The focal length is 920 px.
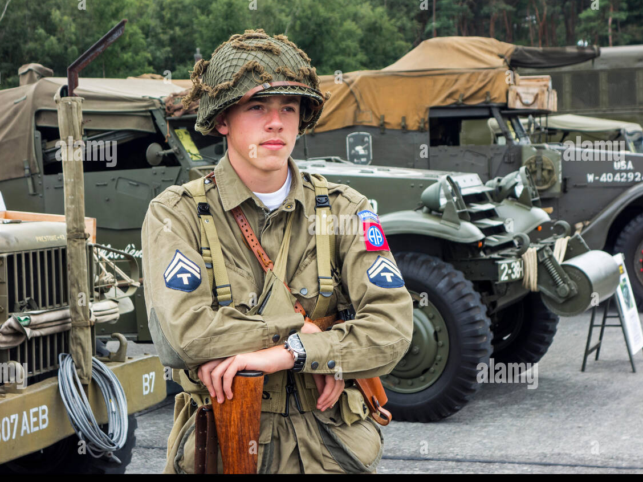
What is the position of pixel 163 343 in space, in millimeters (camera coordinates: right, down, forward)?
(-332, 217, 1940)

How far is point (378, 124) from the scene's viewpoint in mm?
9397

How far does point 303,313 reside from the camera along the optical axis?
204 cm

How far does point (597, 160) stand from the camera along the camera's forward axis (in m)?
9.71

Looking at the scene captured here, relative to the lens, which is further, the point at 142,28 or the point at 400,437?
the point at 142,28

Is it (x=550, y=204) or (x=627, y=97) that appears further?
(x=627, y=97)

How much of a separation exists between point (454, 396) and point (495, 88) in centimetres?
439

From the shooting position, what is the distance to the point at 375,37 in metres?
26.7

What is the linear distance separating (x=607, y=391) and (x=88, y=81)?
463cm

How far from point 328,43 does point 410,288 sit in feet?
56.8

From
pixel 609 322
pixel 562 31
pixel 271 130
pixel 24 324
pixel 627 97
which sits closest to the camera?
pixel 271 130

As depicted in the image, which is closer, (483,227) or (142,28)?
(483,227)

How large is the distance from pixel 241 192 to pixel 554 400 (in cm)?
453

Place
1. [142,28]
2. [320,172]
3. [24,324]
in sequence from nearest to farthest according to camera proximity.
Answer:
[24,324]
[320,172]
[142,28]

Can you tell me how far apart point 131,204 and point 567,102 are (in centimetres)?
1167

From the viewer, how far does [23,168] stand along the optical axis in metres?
6.60

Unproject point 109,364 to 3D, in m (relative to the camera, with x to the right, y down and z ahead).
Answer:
(-0.92, 0.54, 4.02)

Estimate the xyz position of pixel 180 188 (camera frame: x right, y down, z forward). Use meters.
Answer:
(-0.32, -0.12, 2.08)

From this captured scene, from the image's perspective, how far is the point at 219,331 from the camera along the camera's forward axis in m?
1.89

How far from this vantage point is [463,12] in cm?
3504

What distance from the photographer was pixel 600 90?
16021 millimetres

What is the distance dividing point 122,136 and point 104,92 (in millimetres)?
352

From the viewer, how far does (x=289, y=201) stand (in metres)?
2.07
